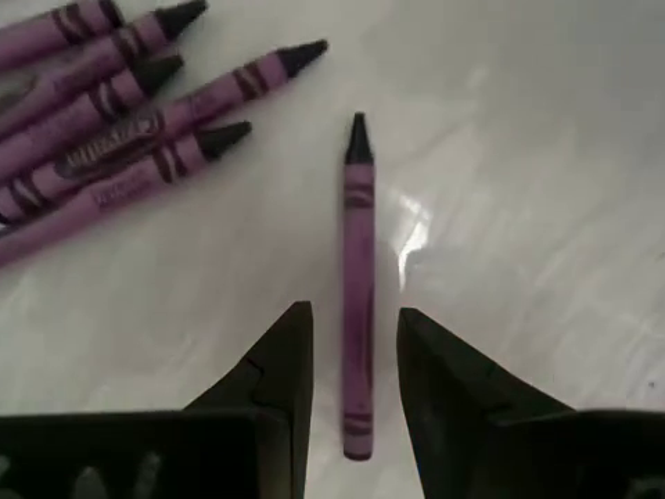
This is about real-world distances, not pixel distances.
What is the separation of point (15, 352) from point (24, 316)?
0.034ft

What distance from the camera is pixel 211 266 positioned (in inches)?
4.87

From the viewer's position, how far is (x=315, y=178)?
12.6 centimetres

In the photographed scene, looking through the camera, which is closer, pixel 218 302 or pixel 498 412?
pixel 498 412

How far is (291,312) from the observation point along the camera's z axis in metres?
0.099

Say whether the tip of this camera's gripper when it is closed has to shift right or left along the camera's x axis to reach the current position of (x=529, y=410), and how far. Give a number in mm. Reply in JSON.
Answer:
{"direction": "right", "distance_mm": 21}

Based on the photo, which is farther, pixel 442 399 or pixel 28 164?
pixel 28 164

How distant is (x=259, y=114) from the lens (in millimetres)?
123

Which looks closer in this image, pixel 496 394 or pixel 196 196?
pixel 496 394

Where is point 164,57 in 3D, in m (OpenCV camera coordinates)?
(-0.044, -0.050, 0.116)

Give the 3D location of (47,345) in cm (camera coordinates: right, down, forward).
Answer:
(-7.9, 2.7, 12.0)

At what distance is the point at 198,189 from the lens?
12.2 centimetres

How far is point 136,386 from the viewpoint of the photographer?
4.93 inches

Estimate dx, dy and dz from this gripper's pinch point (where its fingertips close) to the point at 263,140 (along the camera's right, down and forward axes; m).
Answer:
(-0.025, -0.049, 0.015)

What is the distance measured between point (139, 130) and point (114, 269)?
0.038 metres

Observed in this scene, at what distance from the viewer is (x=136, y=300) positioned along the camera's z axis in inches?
4.86

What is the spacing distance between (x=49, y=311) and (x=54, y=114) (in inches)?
2.08

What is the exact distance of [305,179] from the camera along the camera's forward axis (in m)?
0.126

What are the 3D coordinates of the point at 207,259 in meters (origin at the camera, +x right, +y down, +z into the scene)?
(-0.035, 0.003, 0.123)

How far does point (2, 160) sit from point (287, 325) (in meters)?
0.085

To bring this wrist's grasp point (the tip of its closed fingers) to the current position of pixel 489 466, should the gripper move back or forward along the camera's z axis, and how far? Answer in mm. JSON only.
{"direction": "back", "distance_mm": 47}

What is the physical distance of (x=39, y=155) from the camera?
0.367ft

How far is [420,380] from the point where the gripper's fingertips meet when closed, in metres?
0.027
